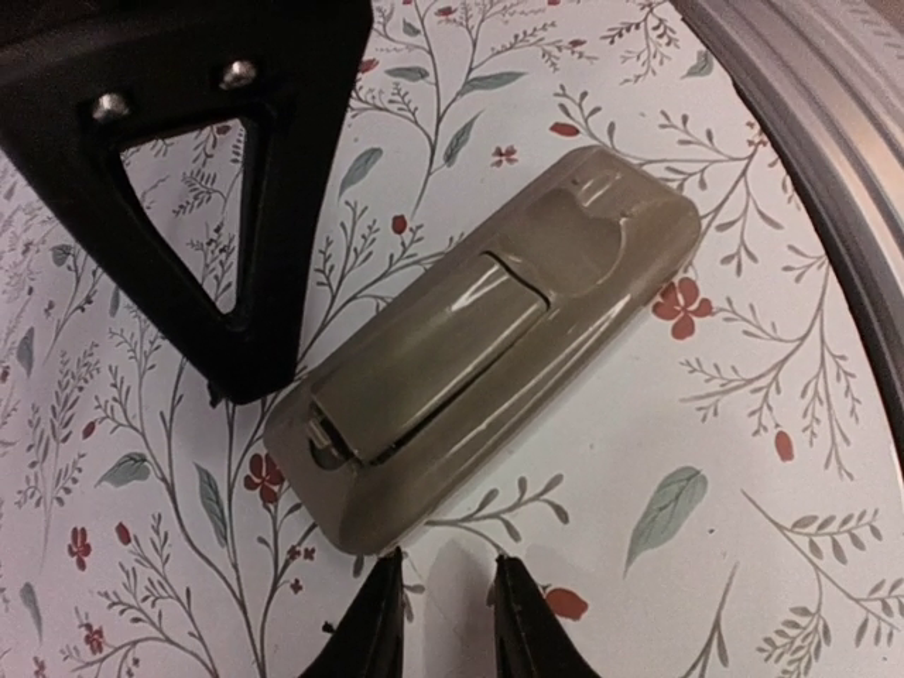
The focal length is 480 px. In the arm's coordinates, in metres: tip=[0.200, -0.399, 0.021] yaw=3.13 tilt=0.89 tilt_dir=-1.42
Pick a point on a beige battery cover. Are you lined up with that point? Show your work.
Beige battery cover: at (421, 396)
Spot straight below the gripper: (465, 570)
Gap right in the image ≈ -0.004 m
Gap up in the image ≈ 0.039 m
Image right, in the arm's axes = (cos(yaw), sin(yaw)) = (cos(3.13), sin(3.13)) = (-1.000, 0.012)
Image up, in the arm's axes = (-sin(yaw), cos(yaw)) = (-0.012, -1.000)
Move = gap right × image right + gap up × image up = -0.004 × (-1.000, 0.012) + 0.039 × (-0.012, -1.000) = (0.004, -0.039) m
Goal = tip + move = (0.200, -0.399) + (0.004, -0.039) = (0.204, -0.438) m
Distance to move = √(0.004² + (-0.039)²) = 0.039 m
Lined up (within 0.02 m)? 0.039 ≥ 0.02, so no
